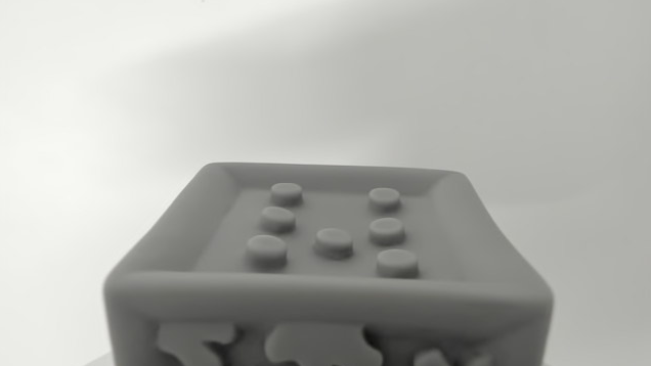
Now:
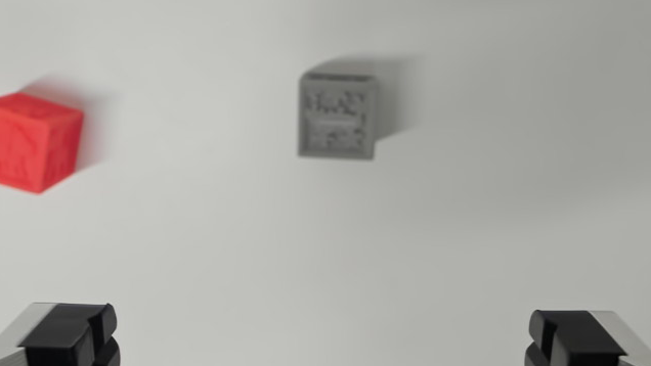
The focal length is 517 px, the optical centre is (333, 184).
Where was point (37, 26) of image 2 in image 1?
out of view
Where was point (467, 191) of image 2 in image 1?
[602, 352]
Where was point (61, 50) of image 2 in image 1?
out of view
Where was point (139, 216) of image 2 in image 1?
out of view
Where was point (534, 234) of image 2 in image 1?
out of view
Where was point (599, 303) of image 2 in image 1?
out of view
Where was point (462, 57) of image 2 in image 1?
[613, 77]
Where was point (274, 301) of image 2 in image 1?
out of view
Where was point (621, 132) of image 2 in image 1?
out of view
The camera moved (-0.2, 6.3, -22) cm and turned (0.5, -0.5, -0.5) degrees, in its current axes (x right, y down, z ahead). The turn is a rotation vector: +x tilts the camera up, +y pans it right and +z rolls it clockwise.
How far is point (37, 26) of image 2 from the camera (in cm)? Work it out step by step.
Same point in image 1: out of view, so can't triangulate
Depth by eye ≈ 39.0 cm
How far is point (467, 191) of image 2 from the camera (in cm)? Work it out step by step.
Same point in image 1: (602, 352)
Lens distortion: small
Without the rotation = (602, 352) rotated by (-0.5, 0.5, 0.5) degrees = (607, 360)
Disparity in y = 360 − 191 = 169 px
Pixels from centre = 360 − 184 = 176 px
Depth = (focal length × move down − pixels from centre × move ahead) / disparity = (517 × 6.3 − 176 × (-22)) / 169 = (3257.1 − (-3872)) / 169 = 7129.1 / 169 = 42.2 cm
